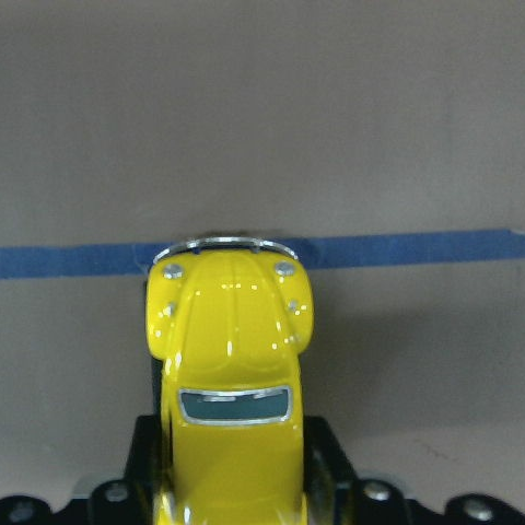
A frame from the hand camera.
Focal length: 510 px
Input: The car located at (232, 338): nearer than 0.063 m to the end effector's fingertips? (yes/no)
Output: yes
